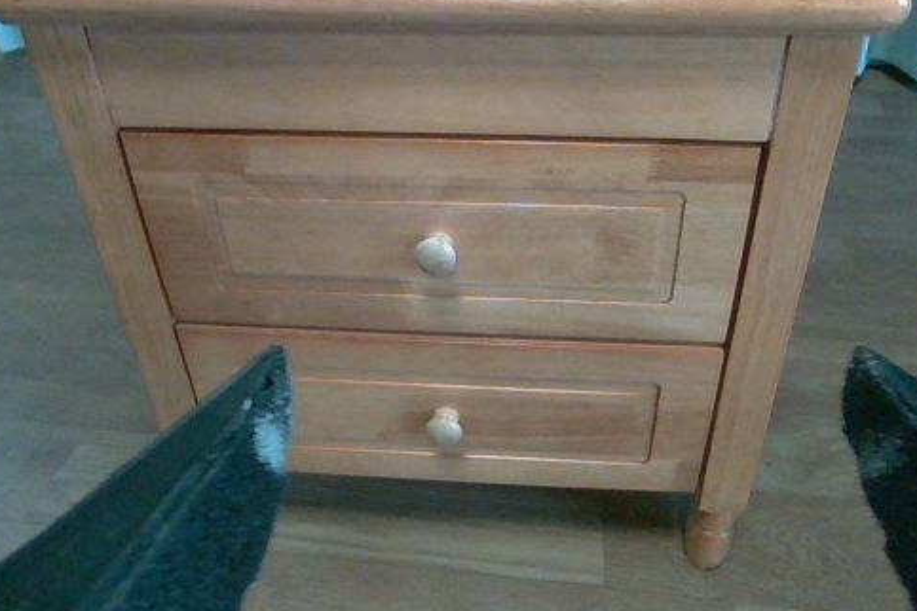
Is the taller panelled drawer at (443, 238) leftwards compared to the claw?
yes
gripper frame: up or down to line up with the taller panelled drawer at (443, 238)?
down
